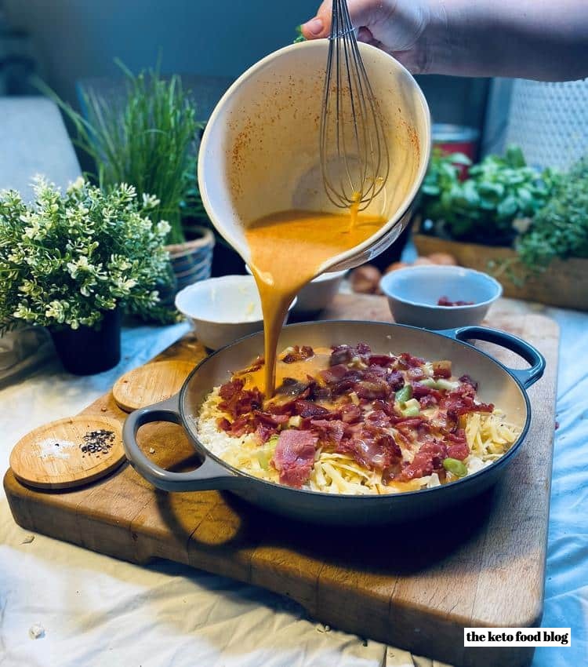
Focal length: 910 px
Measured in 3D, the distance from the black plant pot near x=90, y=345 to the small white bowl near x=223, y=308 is 13.8 cm.
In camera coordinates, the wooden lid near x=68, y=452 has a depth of 72.8 cm.
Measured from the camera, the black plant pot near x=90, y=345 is 87.7 cm away.
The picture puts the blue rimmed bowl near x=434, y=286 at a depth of 97.9 cm.
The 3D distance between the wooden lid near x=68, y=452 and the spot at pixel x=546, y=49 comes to 56.1 cm.
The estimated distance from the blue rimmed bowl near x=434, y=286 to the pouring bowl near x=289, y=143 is 28.0 cm.
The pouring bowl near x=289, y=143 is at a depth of 77.4 cm.
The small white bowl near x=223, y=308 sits 92.6 cm from the camera.
